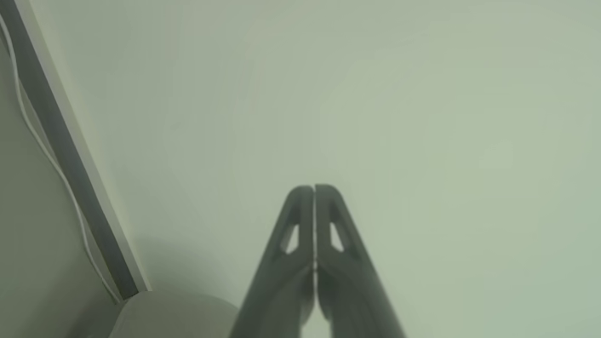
Please tell me the depth of point (531, 141) as seen from the camera.
A. 677 millimeters B. 2198 millimeters C. 376 millimeters D. 1220 millimeters
Answer: A
Report the depth value at point (29, 193).
A. 2797 millimeters B. 1401 millimeters C. 5582 millimeters D. 702 millimeters
Answer: D
i need the depth for point (222, 234)
A. 403 millimeters B. 850 millimeters C. 585 millimeters D. 1234 millimeters
Answer: B
Would you say point (561, 77) is behind point (405, 239), depth-wise, from the camera's view?
A. Yes B. No
Answer: B
What depth would a depth sensor at the camera report for point (211, 225)?
A. 840 millimeters B. 1233 millimeters C. 2658 millimeters D. 1811 millimeters
Answer: A
